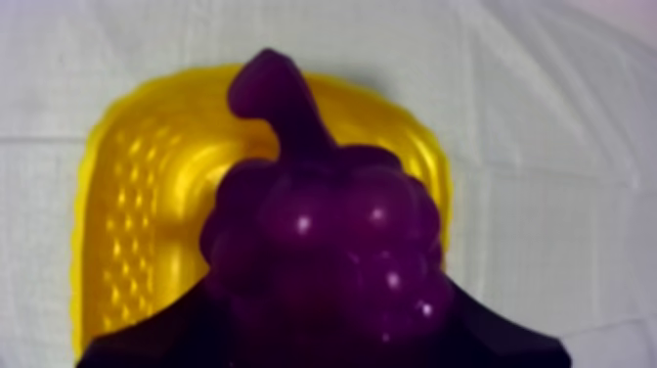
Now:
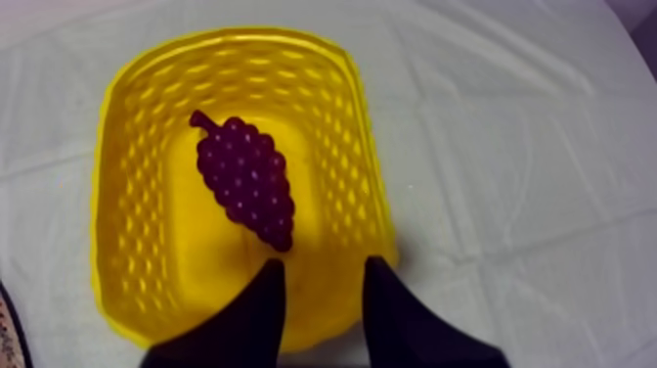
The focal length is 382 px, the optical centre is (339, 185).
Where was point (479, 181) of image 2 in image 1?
[504, 271]
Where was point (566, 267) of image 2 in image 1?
out of view
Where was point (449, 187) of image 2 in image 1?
[475, 274]
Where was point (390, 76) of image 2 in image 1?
[458, 126]
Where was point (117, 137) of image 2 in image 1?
[105, 195]
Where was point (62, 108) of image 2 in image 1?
[37, 61]
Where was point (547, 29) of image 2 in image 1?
[625, 101]
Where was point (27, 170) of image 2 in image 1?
out of view
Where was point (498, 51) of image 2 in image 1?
[573, 118]
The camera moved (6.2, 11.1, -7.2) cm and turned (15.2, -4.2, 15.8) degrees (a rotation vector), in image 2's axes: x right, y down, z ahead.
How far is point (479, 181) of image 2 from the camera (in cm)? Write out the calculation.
Same point in image 1: (504, 271)
Lens distortion: too large to triangulate
Depth by eye ≈ 34.5 cm
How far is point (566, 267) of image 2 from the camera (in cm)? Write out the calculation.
Same point in image 1: out of view, so can't triangulate
Depth by eye ≈ 32.7 cm
